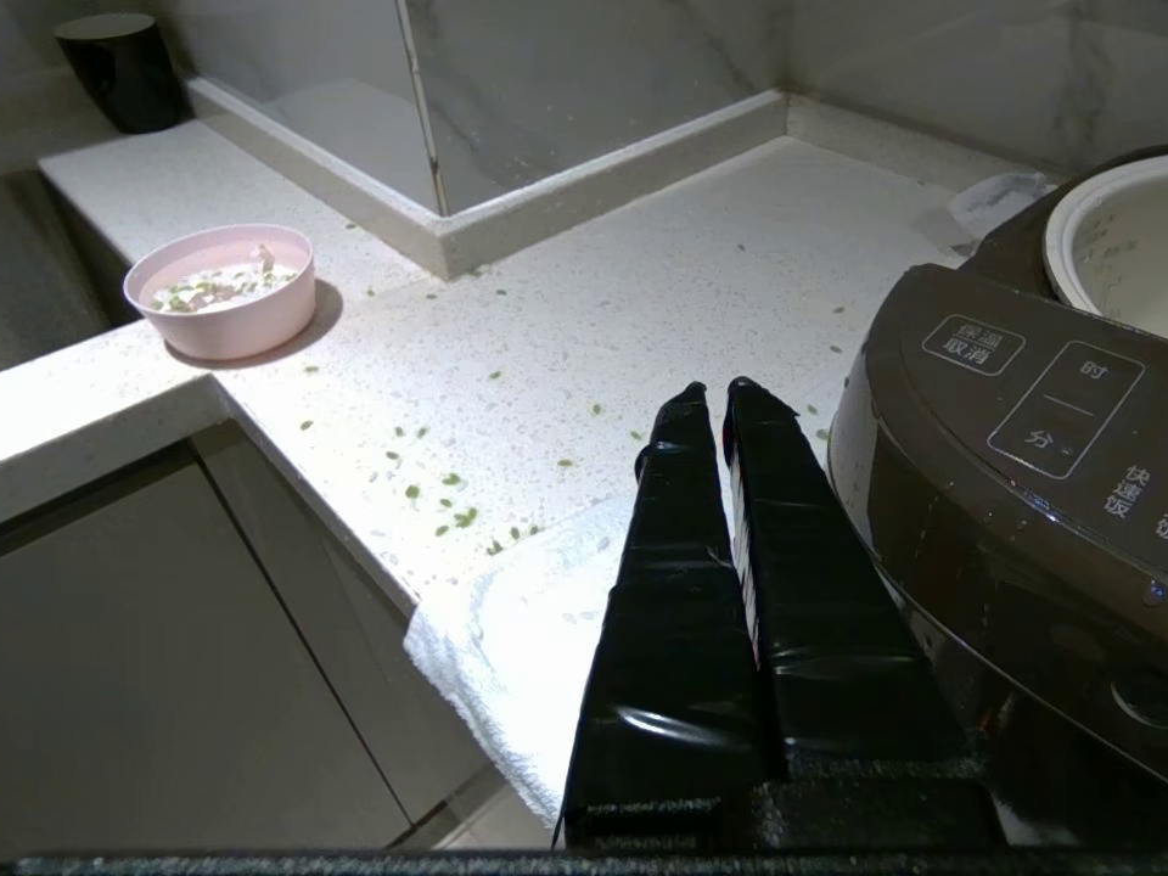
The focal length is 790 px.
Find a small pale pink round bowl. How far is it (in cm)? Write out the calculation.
Location: (234, 332)
Endpoints: (134, 306), (314, 280)
Size in the image = sqrt((314 - 134)^2 + (306 - 280)^2) = 182 px
Actual size ≈ 11.7 cm
Distance from the camera = focal length * actual size / size in the image = 790 * 11.7 / 182 = 50.8 cm
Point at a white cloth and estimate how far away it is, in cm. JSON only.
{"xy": [504, 630], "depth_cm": 36.5}
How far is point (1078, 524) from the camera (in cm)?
16.9
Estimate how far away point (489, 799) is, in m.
1.092
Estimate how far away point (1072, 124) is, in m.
0.638
